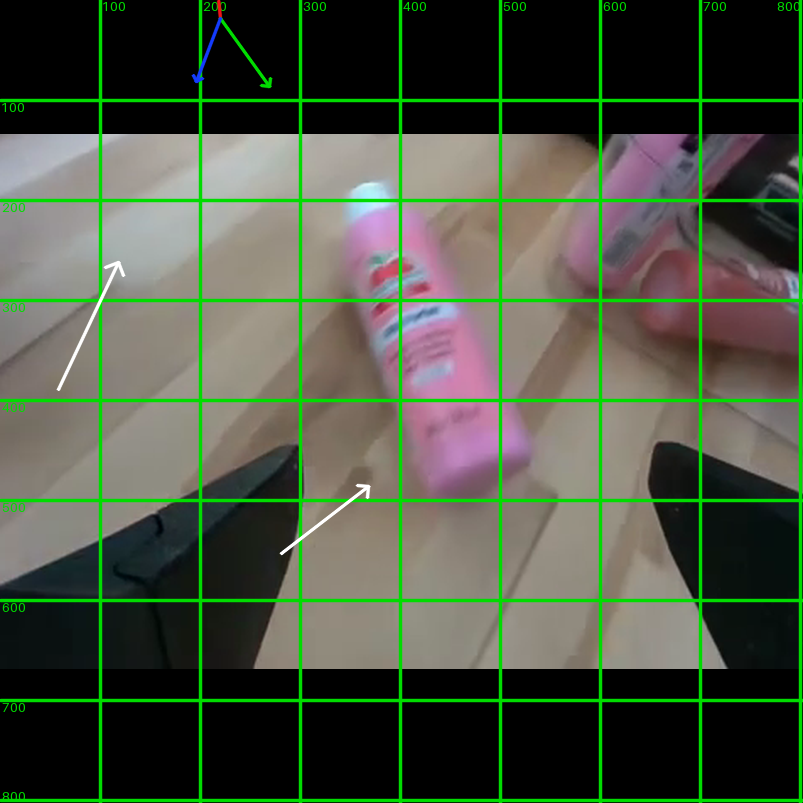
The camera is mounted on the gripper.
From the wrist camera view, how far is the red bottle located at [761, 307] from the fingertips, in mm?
272 mm.

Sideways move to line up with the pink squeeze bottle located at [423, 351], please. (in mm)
12 mm to the left.

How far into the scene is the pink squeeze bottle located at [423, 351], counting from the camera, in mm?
229 mm.

